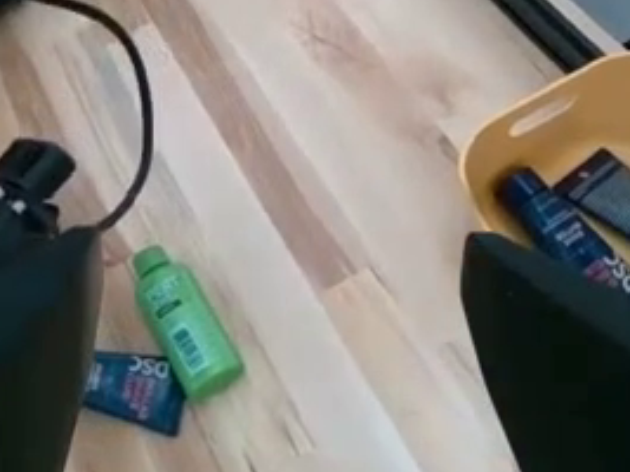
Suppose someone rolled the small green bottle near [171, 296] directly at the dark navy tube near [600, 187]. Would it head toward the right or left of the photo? right
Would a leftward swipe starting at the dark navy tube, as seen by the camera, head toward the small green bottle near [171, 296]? yes
